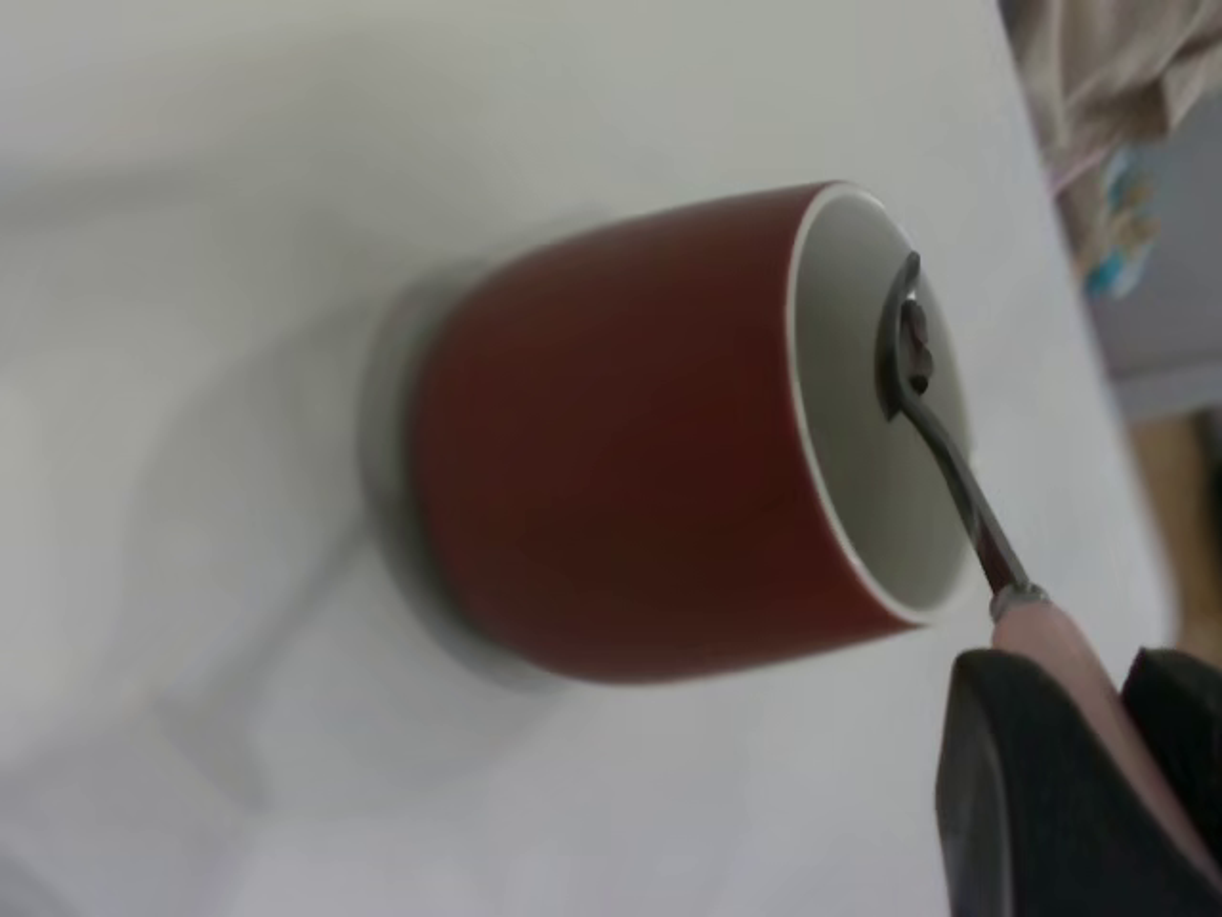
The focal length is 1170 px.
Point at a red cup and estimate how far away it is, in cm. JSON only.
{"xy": [669, 486], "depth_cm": 18.9}
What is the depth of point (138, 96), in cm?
19.4
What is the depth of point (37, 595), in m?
0.172
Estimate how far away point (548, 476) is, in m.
0.203
